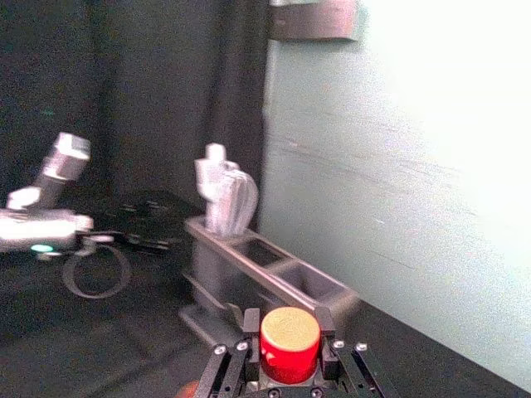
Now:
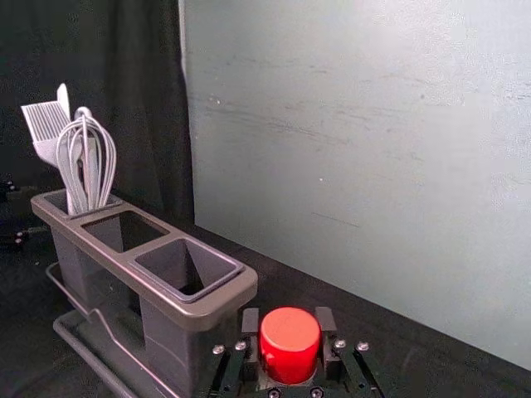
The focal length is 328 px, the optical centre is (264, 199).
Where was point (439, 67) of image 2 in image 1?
[497, 137]
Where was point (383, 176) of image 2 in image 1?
[439, 225]
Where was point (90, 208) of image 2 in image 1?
[231, 233]
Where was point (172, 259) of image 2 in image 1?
[292, 275]
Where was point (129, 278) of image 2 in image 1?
[271, 284]
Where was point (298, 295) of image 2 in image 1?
[360, 319]
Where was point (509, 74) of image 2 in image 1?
out of view
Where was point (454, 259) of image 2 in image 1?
[503, 309]
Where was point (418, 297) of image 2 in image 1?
[465, 341]
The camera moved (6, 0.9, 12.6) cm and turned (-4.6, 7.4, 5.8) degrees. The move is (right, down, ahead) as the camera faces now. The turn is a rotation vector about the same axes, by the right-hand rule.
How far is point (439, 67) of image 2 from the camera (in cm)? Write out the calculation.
Match in image 1: (497, 137)
Lens distortion: small
With the camera's turn undone = (497, 137) rotated by (4.6, -7.4, -5.8) degrees = (434, 95)
Disparity in y = 95 − 67 = 28 px
Pixels from centre = 95 − 199 = -104 px
Depth = (focal length × move down − pixels from centre × move ahead) ÷ disparity = (328 × 0.9 − (-104) × 12.6) ÷ 28 = (295.2 − (-1310.4)) ÷ 28 = 1605.6 ÷ 28 = 57.3 cm
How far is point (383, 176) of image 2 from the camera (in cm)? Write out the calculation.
Match in image 1: (439, 225)
Lens distortion: small
With the camera's turn undone = (439, 225) rotated by (4.6, -7.4, -5.8) degrees = (388, 183)
Disparity in y = 183 − 176 = 7 px, too small to triangulate
Estimated depth ≈ 69.0 cm
